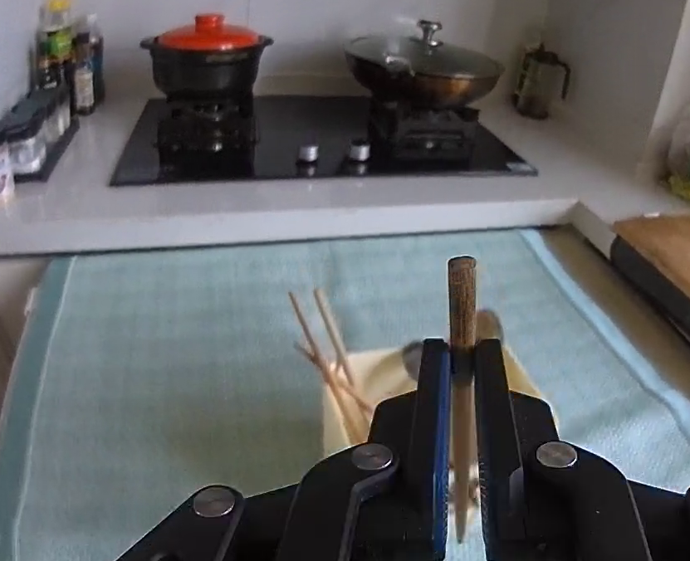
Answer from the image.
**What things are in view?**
Stove, lidded pot and pan, bottles, chopsticks, container, cloth, gripper

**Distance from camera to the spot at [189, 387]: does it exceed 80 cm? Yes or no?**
No

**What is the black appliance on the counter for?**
Cooking food

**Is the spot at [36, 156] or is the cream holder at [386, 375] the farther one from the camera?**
Probably the spot at [36, 156].

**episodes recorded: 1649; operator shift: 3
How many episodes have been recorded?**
1649 episodes have been recorded.

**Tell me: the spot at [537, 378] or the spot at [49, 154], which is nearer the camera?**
Going with the spot at [537, 378].

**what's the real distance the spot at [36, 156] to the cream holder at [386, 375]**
About 68.7 cm.

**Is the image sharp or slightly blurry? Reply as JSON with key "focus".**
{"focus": "slightly blurry"}

